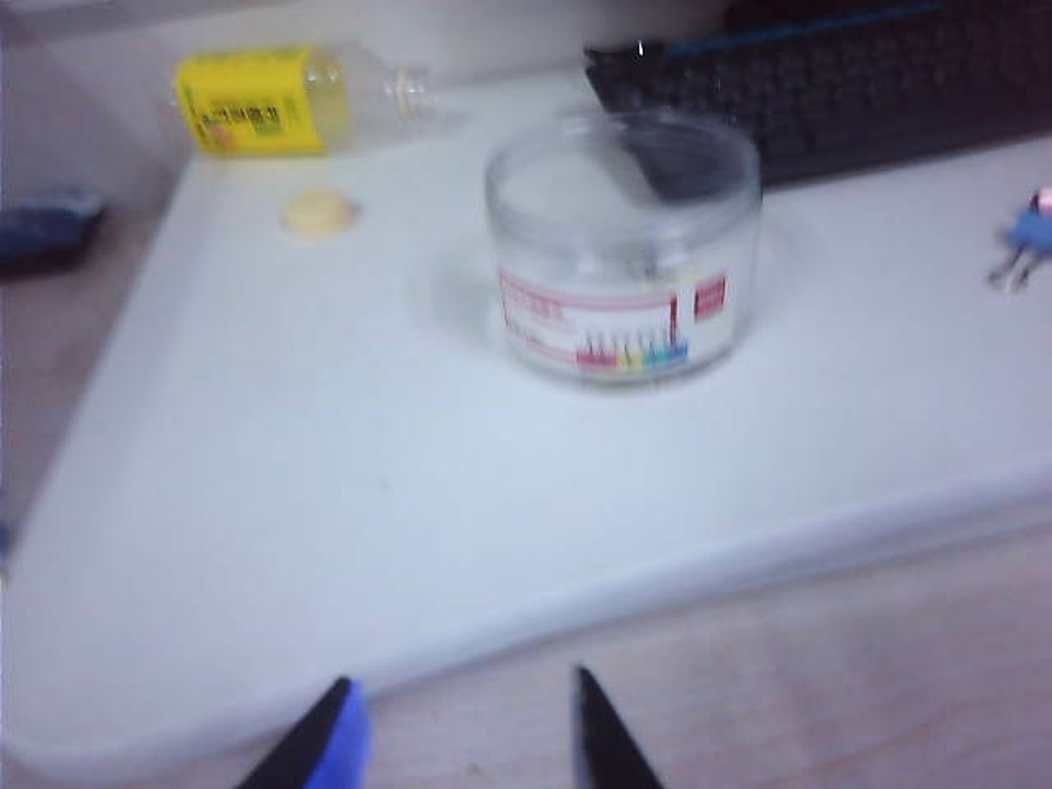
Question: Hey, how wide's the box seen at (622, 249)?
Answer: I'd estimate 9.3 cm.

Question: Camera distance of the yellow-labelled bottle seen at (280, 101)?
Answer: Maybe 44.9 cm.

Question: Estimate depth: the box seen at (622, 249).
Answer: It's roughly 23.9 cm from the lens.

